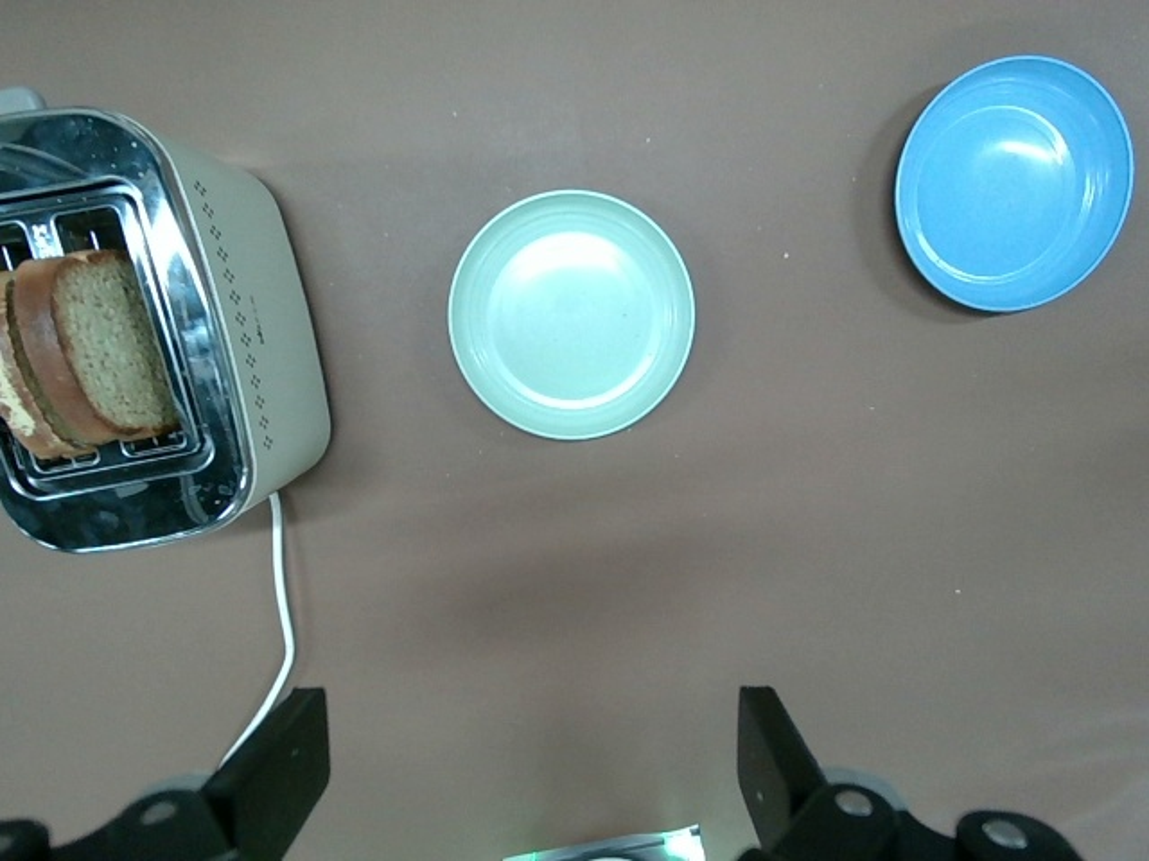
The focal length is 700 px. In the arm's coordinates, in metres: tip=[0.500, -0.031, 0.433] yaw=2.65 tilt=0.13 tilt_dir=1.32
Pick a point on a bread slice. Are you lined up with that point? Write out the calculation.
Bread slice: at (97, 366)
Where the gripper would land: (552, 405)
Offset right in the picture ≈ -0.242 m
Offset up in the picture ≈ 0.060 m
Picture right, in the arm's axes = (cos(yaw), sin(yaw)) = (cos(2.65), sin(2.65)) = (-0.882, 0.472)
Picture up, in the arm's axes = (-sin(yaw), cos(yaw)) = (-0.472, -0.882)
Move = offset right × picture right + offset up × picture up = -0.242 × (-0.882, 0.472) + 0.060 × (-0.472, -0.882) = (0.185, -0.167) m
New position = tip + move = (0.500, -0.031) + (0.185, -0.167) = (0.685, -0.198) m
Length of the move = √(0.185² + (-0.167)²) = 0.249 m
Lined up (within 0.02 m)? 0.249 ≥ 0.02, so no
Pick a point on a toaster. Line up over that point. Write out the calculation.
Toaster: at (90, 180)
Where the gripper would land: (552, 405)
Offset right in the picture ≈ -0.247 m
Offset up in the picture ≈ 0.159 m
Picture right, in the arm's axes = (cos(yaw), sin(yaw)) = (cos(2.65), sin(2.65)) = (-0.882, 0.472)
Picture up, in the arm's axes = (-sin(yaw), cos(yaw)) = (-0.472, -0.882)
Move = offset right × picture right + offset up × picture up = -0.247 × (-0.882, 0.472) + 0.159 × (-0.472, -0.882) = (0.143, -0.257) m
New position = tip + move = (0.500, -0.031) + (0.143, -0.257) = (0.643, -0.288) m
Length of the move = √(0.143² + (-0.257)²) = 0.294 m
Lined up before the move (within 0.02 m)? 0.294 ≥ 0.02, so no
